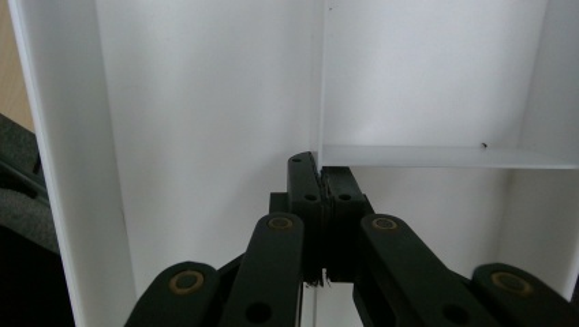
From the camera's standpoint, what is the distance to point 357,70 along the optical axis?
158mm

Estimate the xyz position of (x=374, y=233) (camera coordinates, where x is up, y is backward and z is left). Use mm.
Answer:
(-17, -70, -21)

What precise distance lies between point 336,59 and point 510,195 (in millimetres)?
130

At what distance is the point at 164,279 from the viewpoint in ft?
0.186

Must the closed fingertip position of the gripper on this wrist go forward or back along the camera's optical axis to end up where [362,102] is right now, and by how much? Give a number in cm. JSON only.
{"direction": "forward", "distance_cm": 5.0}

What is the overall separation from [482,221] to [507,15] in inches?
4.50

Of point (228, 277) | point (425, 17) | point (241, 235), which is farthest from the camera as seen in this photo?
point (241, 235)

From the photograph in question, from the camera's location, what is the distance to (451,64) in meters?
0.157

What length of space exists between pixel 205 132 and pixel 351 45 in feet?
0.303

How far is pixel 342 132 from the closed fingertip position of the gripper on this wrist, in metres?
0.061

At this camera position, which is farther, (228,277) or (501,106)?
(501,106)

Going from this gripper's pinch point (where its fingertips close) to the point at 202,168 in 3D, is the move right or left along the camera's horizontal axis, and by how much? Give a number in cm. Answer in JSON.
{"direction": "left", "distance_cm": 6.0}

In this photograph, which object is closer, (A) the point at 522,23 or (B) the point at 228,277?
(B) the point at 228,277

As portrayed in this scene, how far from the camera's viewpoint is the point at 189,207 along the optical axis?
17.8 centimetres

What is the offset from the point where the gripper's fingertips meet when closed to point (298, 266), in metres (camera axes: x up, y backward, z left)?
(-0.014, 0.054, 0.009)

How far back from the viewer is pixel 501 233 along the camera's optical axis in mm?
178

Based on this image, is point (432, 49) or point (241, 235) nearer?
point (432, 49)

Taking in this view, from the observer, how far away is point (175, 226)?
180mm

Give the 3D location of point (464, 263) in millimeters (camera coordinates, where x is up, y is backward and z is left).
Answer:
(-63, -183, -110)

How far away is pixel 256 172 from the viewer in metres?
0.172

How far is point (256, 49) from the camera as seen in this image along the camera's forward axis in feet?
0.520

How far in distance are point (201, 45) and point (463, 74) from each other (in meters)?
0.142

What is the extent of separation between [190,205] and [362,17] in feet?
0.463

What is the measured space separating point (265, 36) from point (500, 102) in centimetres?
13.4

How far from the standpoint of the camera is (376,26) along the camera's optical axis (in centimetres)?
15.0

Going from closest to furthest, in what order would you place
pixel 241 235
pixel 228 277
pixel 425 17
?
pixel 228 277 → pixel 425 17 → pixel 241 235

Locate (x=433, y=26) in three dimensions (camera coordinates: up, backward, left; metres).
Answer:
(0.070, -0.151, -0.075)
